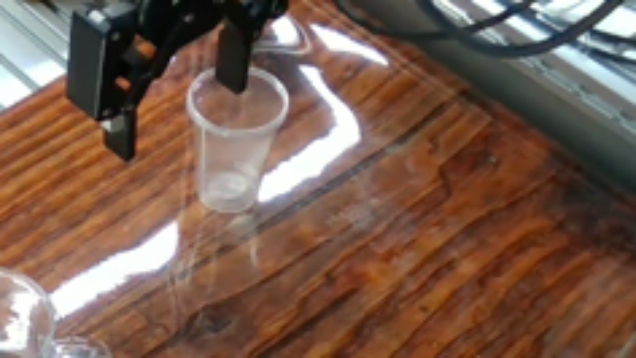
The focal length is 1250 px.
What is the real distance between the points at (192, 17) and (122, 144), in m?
0.086
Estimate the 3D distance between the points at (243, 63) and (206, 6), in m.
0.068
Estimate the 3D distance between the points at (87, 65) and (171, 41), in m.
0.048
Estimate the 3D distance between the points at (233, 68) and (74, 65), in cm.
12.6
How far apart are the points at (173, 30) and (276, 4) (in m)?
0.091
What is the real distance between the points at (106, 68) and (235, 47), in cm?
11.8
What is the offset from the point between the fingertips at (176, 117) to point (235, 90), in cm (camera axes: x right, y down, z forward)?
3.6, -1.9, 1.4
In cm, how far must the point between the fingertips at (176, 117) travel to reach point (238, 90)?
4.4
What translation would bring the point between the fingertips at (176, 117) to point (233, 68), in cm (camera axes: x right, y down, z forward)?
3.4, -3.0, 0.5
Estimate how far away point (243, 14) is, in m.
0.698
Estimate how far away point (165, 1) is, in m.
0.654
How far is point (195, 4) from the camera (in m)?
0.671
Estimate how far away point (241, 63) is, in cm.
74.2
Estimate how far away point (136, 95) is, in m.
0.684
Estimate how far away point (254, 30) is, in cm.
72.3
